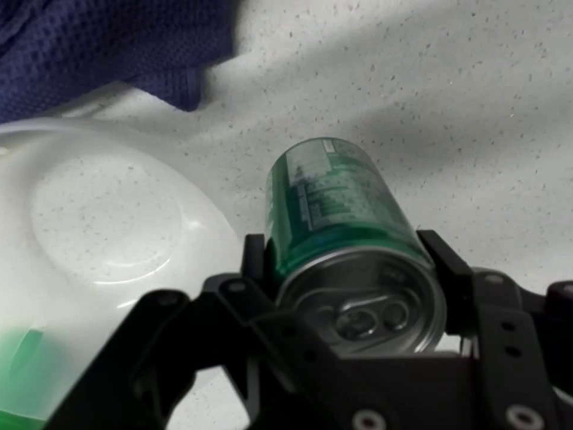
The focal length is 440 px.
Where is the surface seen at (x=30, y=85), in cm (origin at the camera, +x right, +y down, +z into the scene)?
(-11.9, -6.0, 19.4)

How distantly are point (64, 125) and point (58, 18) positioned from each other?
0.153ft

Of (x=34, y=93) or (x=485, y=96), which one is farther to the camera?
(x=485, y=96)

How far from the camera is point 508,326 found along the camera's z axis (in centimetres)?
9.7

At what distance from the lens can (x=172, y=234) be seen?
325mm

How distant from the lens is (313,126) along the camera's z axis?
301mm

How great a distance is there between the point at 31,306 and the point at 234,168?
18.9 centimetres

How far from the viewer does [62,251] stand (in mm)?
315

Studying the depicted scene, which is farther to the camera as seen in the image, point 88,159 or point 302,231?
point 88,159

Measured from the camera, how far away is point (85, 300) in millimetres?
337

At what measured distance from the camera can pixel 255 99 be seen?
28.5 centimetres

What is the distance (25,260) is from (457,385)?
314 millimetres

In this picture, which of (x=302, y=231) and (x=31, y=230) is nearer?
(x=302, y=231)

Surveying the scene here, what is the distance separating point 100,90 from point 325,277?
0.207 m

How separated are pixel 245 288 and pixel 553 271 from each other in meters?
0.370

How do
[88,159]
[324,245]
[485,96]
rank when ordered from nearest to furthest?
1. [324,245]
2. [88,159]
3. [485,96]

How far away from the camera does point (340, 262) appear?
0.433 ft

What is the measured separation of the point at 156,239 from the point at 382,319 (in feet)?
0.740

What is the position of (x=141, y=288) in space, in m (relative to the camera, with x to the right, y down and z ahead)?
(-0.116, 0.059, 0.340)

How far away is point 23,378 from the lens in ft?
0.953

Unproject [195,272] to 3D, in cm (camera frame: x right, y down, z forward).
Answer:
(-7.1, 4.4, 33.6)

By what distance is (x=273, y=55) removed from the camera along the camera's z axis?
273 mm

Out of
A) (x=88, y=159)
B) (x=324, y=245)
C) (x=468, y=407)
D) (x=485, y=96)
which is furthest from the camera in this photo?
(x=485, y=96)
